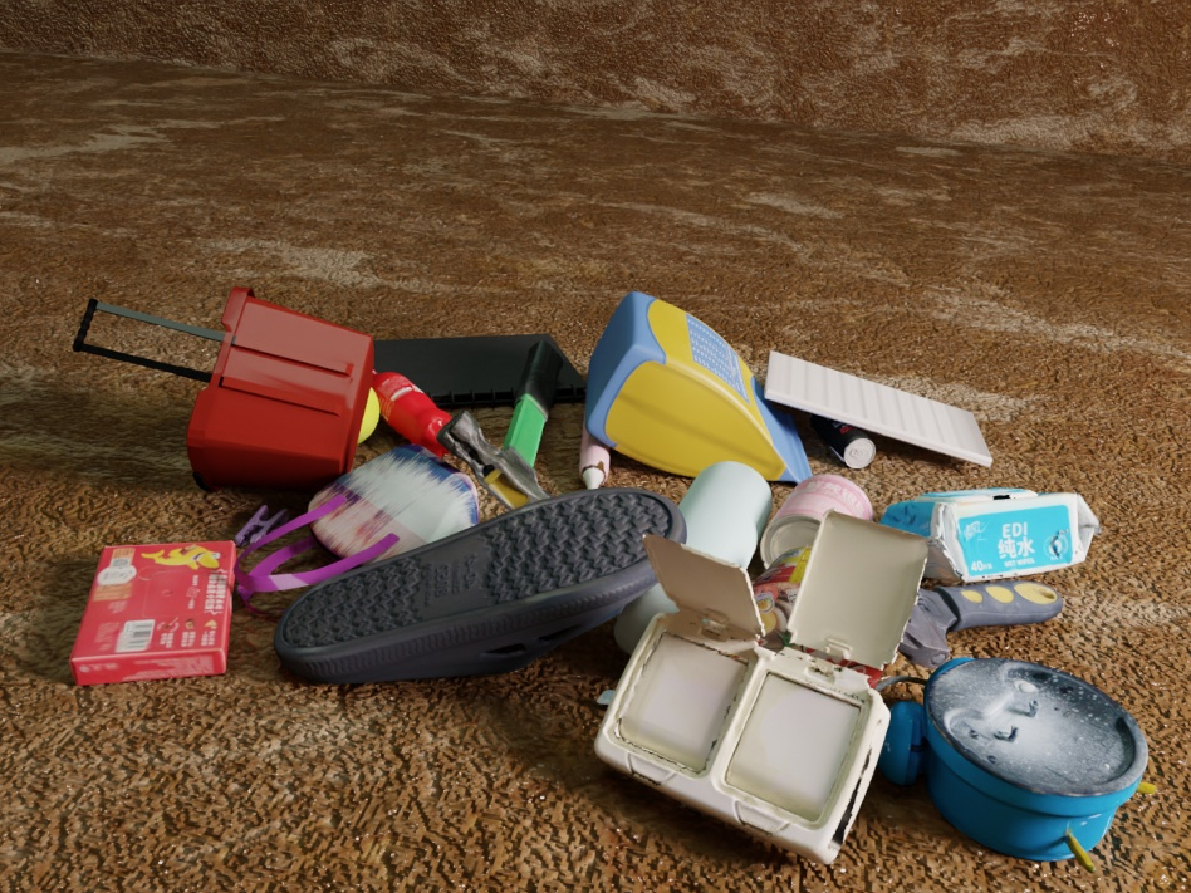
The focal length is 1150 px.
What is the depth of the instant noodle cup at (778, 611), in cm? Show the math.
Opposite edges: (793, 549), (872, 686)
Actual size ≈ 10.0 cm
Apparent size = sqrt((872 - 793)^2 + (686 - 549)^2) = 158 px
Distance = focal length * actual size / apparent size = 1150 * 10.0 / 158 = 72.8 cm
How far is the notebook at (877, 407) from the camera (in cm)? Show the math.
Opposite edges: (766, 373), (985, 442)
Actual size ≈ 21.7 cm
Apparent size = sqrt((985 - 766)^2 + (442 - 373)^2) = 230 px
Distance = focal length * actual size / apparent size = 1150 * 21.7 / 230 = 108.5 cm
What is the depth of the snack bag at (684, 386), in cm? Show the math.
Opposite edges: (589, 361), (811, 471)
Actual size ≈ 22.2 cm
Apparent size = sqrt((811 - 589)^2 + (471 - 361)^2) = 248 px
Distance = focal length * actual size / apparent size = 1150 * 22.2 / 248 = 102.9 cm
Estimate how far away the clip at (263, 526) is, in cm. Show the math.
Opposite edges: (235, 544), (286, 510)
Actual size ≈ 4.6 cm
Apparent size = sqrt((286 - 235)^2 + (544 - 510)^2) = 61 px
Distance = focal length * actual size / apparent size = 1150 * 4.6 / 61 = 86.7 cm
